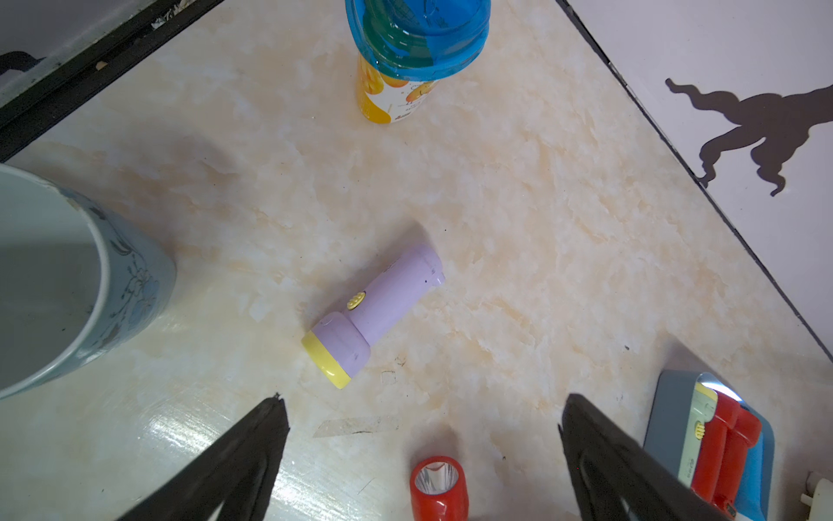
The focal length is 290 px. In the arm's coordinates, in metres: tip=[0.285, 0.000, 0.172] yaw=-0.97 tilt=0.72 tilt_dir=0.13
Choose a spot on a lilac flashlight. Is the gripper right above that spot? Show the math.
Lilac flashlight: at (339, 341)
Where the gripper would land: (358, 354)
Error right in the image ~ -0.013 m
Error up in the image ~ 0.009 m
Image right, in the arm's axes = (cos(yaw), sin(yaw)) = (cos(-0.97), sin(-0.97)) = (0.565, -0.825)
Image up, in the arm's axes = (-sin(yaw), cos(yaw)) = (0.825, 0.565)
Move = error right * image right + error up * image up = -0.013 * (0.565, -0.825) + 0.009 * (0.825, 0.565) = (0.000, 0.016) m
New position = tip + move = (0.285, 0.000) + (0.000, 0.016) = (0.285, 0.016) m
Distance to move = sqrt(0.000**2 + 0.016**2) = 0.016 m
Lined up (within 0.02 m)? 0.016 < 0.02, so yes
